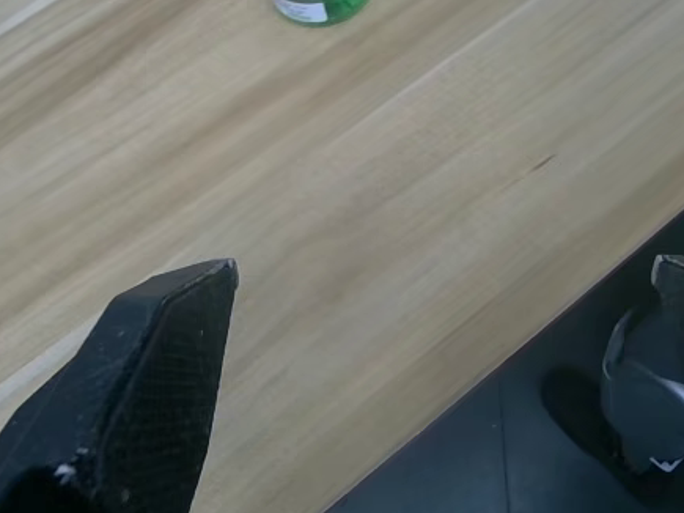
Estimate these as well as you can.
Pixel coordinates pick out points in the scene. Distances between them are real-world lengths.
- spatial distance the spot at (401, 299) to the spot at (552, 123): 3.5 inches
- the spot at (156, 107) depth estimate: 10.3 inches
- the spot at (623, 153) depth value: 8.7 inches
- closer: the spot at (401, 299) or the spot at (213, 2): the spot at (401, 299)
